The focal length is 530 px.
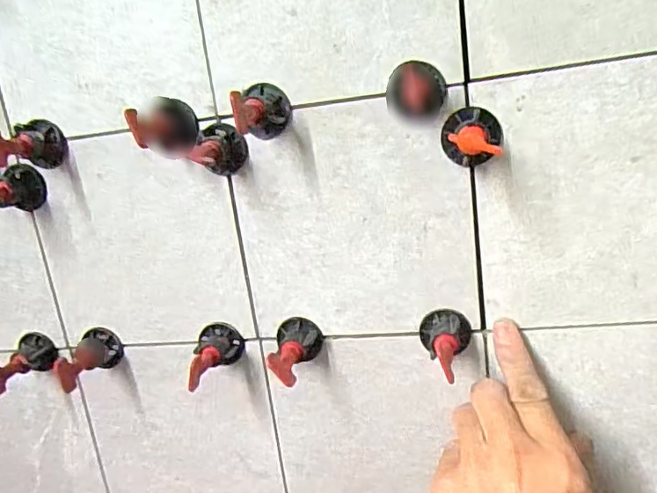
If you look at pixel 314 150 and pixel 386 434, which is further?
pixel 386 434

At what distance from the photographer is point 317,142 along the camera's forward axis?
0.323 metres

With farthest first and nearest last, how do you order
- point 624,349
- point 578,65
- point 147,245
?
point 147,245, point 624,349, point 578,65

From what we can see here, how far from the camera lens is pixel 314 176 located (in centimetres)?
33.0

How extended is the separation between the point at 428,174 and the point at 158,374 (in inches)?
9.40

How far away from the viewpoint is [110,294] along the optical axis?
381mm

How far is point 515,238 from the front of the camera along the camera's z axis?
314 mm

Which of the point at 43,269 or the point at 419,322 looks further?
the point at 43,269

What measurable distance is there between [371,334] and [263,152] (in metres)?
0.135

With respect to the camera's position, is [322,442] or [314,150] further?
[322,442]

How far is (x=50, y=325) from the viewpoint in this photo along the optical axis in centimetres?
39.6

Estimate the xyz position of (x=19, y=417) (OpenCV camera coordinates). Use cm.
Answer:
(-24.4, 13.5, 42.2)

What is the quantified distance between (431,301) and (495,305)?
0.039 meters

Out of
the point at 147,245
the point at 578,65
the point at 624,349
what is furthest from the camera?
the point at 147,245

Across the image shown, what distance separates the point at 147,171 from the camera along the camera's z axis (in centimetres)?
34.8

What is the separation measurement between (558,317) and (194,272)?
234 millimetres

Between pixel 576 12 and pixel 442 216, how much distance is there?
12.7 centimetres

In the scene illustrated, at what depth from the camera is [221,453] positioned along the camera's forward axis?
1.308ft

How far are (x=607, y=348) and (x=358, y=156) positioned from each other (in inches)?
7.44

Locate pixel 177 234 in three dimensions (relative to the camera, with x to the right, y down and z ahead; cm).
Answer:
(-10.1, -0.8, 35.8)

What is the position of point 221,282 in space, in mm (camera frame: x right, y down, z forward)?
(-72, 24, 361)

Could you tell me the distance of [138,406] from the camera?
0.399 metres

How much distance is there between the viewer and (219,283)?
0.361 meters
